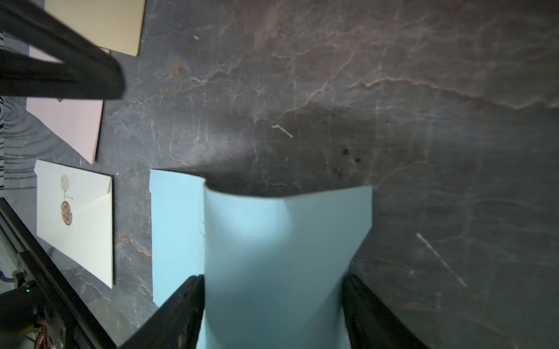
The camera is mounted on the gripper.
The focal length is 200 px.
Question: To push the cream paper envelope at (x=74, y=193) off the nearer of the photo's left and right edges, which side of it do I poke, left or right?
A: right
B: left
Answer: A

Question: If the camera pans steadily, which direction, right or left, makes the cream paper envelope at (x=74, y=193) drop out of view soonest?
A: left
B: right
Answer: B

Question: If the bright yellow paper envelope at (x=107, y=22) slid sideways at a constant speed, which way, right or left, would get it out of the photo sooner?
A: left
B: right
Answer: A

